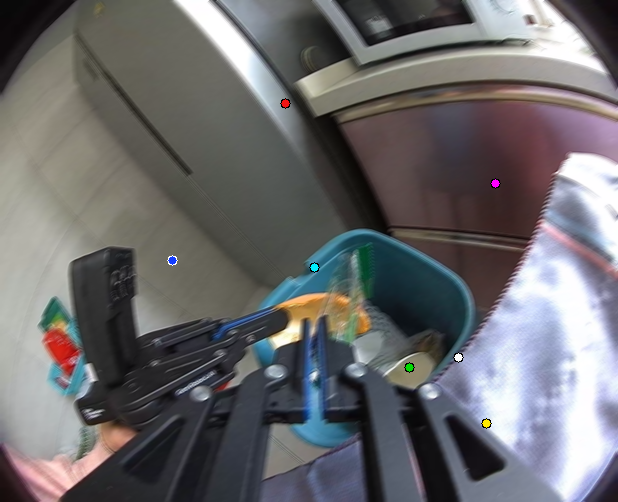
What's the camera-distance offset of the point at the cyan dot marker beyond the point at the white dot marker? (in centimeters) 19.4
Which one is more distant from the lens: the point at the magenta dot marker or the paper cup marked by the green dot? point at the magenta dot marker
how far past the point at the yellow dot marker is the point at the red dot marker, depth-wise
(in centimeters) 30.5
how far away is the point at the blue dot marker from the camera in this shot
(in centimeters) 109.1
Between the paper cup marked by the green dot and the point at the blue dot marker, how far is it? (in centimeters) 121.0
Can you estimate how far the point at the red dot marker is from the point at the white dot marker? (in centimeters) 46.8
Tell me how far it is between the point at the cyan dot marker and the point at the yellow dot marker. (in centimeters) 24.8
